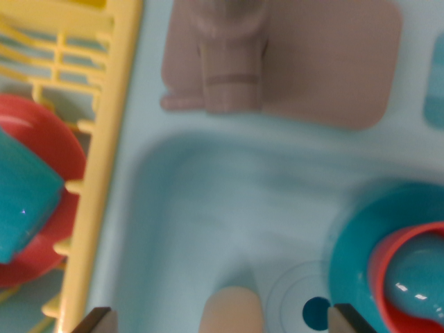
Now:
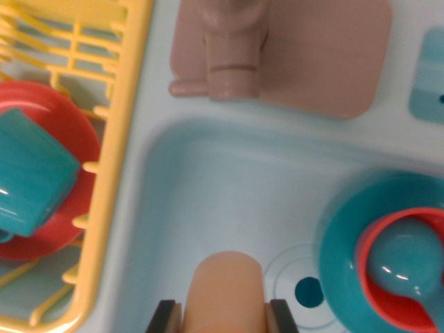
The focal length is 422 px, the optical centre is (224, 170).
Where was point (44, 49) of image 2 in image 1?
[25, 61]
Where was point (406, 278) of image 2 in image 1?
[425, 297]
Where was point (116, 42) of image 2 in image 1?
[103, 53]
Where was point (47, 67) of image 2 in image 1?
[29, 80]
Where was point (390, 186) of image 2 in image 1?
[402, 197]
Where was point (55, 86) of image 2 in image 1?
[37, 99]
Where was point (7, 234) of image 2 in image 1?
out of view
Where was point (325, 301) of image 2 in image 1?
hidden
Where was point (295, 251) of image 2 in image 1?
[302, 269]
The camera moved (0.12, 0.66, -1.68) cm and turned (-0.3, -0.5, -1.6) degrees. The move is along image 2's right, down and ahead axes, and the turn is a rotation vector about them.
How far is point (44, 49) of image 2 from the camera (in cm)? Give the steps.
Same point in image 1: (25, 61)
Lens distortion: small
With the camera's turn undone = (25, 61) rotated by (0.3, 0.5, 1.6) degrees = (32, 54)
Parallax in x = 32 - 44 = -12 px
Pixels from centre = 32 - 224 = -192 px
Depth = (focal length × move right - pixels from centre × move ahead) / parallax = (422 × 0.12 - (-192) × (-1.68)) / (-12) = (50.64 - 322.56) / (-12) = -271.92 / (-12) = 22.7 cm
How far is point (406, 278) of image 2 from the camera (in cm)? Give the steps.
Same point in image 1: (425, 297)
Lens distortion: small
With the camera's turn undone = (425, 297) rotated by (0.3, 0.5, 1.6) degrees = (426, 301)
Parallax in y = 301 - 278 = 23 px
Pixels from centre = 301 - 170 = 131 px
Depth = (focal length × move down - pixels from centre × move ahead) / parallax = (422 × 0.66 - 131 × (-1.68)) / 23 = (278.52 - (-220.08)) / 23 = 498.6 / 23 = 21.7 cm
